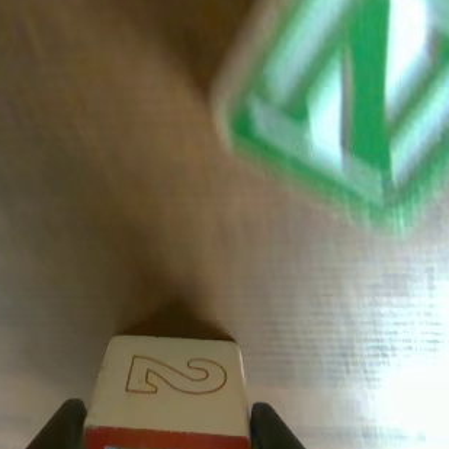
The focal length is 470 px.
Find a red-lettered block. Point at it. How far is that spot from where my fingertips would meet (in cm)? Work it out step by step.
Where the fingertips would meet: pixel (164, 427), depth: about 9.5 cm
Red-lettered block: pixel (167, 436), depth: about 7.9 cm
Ahead = object depth - fingertip depth = 7.9 - 9.5 = -1.6 cm
Right of the fingertips: about 0.1 cm
Down from the fingertips: about -0.4 cm
Distance = sqrt(ahead^2 + right^2 + down^2) = sqrt((-1.6)^2 + 0.1^2 + (-0.4)^2) = 1.7 cm
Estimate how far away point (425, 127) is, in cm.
6.0
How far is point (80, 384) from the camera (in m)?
0.118
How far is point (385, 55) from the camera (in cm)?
5.7
